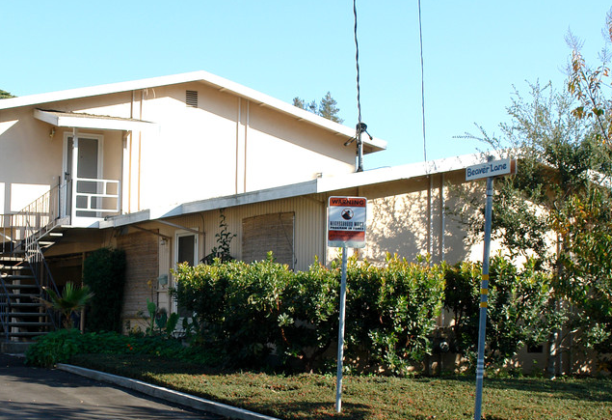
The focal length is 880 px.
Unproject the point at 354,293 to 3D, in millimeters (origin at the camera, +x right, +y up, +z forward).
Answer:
(763, -1323, 14075)

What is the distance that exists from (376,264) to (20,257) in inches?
397

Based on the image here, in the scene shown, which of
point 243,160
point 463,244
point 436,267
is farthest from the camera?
point 243,160

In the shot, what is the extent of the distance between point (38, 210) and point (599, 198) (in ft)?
48.2

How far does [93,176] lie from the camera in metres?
22.5

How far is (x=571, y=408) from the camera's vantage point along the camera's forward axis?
41.4 feet

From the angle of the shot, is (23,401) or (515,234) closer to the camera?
(23,401)

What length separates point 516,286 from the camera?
49.7ft

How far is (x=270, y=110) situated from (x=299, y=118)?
880mm

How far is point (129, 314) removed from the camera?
2111 centimetres

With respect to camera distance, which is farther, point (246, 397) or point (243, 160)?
point (243, 160)

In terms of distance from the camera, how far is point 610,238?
10439 millimetres

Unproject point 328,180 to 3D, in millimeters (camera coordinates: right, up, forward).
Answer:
(378, 516, 15246)

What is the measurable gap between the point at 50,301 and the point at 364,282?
8918 millimetres

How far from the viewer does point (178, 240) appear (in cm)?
1993

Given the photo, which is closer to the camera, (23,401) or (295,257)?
(23,401)

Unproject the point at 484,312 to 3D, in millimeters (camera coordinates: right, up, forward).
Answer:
(1689, -972, 8474)

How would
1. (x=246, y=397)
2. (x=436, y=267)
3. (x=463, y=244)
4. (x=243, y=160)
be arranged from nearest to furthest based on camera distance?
1. (x=246, y=397)
2. (x=436, y=267)
3. (x=463, y=244)
4. (x=243, y=160)

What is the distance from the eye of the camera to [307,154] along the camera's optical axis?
25.6m

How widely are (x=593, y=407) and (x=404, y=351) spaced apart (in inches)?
120

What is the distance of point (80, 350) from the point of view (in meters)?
16.8

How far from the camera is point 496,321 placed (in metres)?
15.1

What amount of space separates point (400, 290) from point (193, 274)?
3.57m
